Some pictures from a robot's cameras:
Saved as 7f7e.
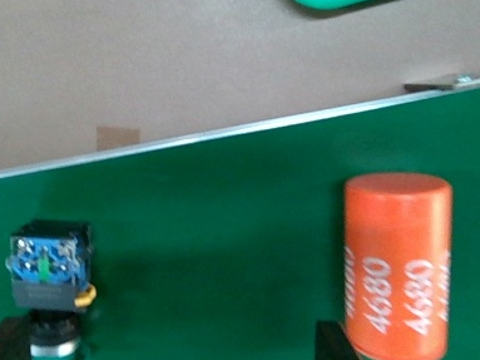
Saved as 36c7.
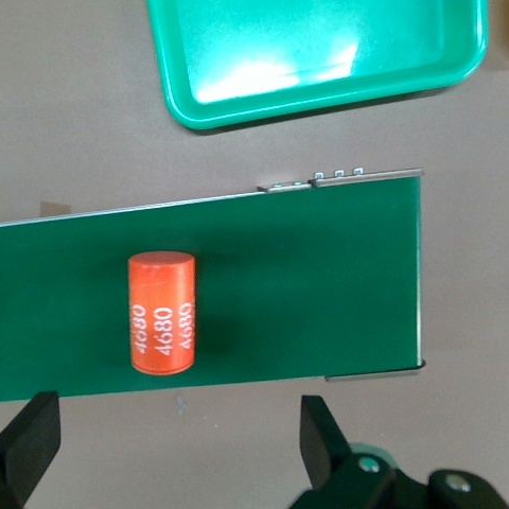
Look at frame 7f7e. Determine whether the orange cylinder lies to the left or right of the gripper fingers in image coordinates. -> right
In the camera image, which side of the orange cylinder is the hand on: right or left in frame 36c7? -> right
